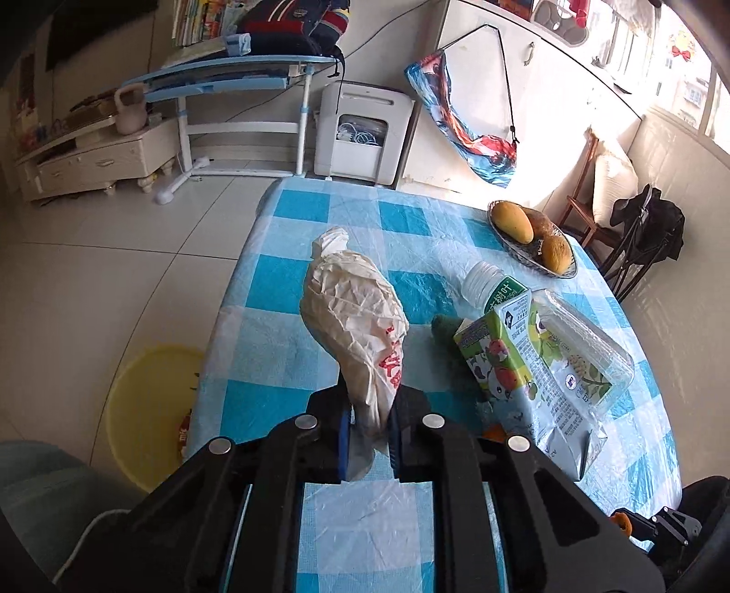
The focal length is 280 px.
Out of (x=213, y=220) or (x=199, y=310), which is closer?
(x=199, y=310)

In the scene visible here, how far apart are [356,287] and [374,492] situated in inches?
4.48

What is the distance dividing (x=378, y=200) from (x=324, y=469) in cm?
30.2

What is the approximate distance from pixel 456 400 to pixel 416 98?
3.844 feet

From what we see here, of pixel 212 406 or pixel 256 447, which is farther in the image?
pixel 212 406

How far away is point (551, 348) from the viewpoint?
0.151 metres

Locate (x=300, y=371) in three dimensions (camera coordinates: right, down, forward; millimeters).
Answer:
(-39, 47, 169)

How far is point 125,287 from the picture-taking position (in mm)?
645

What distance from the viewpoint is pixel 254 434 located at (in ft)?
0.445

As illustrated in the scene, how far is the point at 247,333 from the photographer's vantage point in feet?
0.580

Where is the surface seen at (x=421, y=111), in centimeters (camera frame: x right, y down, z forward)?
(23.2, -72.6, 92.1)

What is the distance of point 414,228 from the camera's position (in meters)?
0.294

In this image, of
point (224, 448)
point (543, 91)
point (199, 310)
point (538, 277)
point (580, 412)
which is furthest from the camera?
point (543, 91)

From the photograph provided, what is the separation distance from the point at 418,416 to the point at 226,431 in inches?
4.44

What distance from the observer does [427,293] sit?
0.235 meters

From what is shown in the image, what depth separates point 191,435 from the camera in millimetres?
125

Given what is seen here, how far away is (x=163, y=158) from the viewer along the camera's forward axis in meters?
0.975

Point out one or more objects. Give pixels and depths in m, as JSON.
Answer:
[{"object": "yellow basin", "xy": [146, 410], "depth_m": 0.320}]
